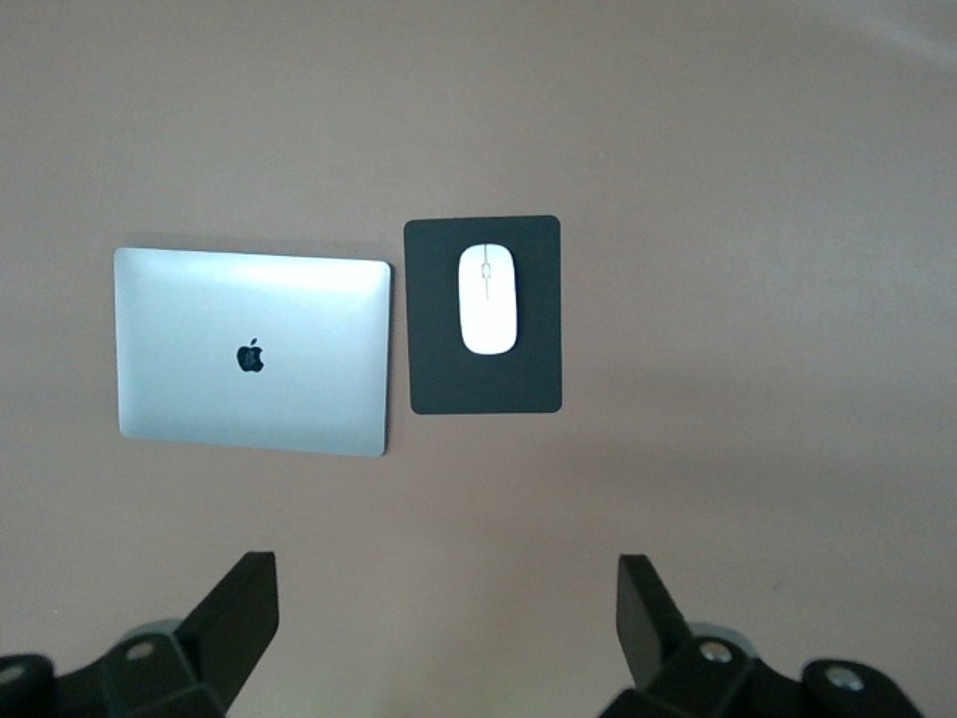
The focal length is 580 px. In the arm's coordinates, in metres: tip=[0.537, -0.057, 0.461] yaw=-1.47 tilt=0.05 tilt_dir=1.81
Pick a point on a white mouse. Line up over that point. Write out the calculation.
White mouse: at (486, 296)
Going straight down, the gripper lands at: (496, 382)
Error right in the picture: about -0.008 m
Error up in the picture: about 0.090 m
Picture right, in the arm's axes = (cos(yaw), sin(yaw)) = (cos(-1.47), sin(-1.47)) = (0.101, -0.995)
Picture up, in the arm's axes = (-sin(yaw), cos(yaw)) = (0.995, 0.101)
Move = error right * picture right + error up * picture up = -0.008 * (0.101, -0.995) + 0.090 * (0.995, 0.101) = (0.089, 0.017) m
Goal = tip + move = (0.537, -0.057) + (0.089, 0.017) = (0.626, -0.040) m
Length of the move = sqrt(0.089^2 + 0.017^2) = 0.091 m
Lined up before moving (within 0.02 m)? 0.091 >= 0.02, so no
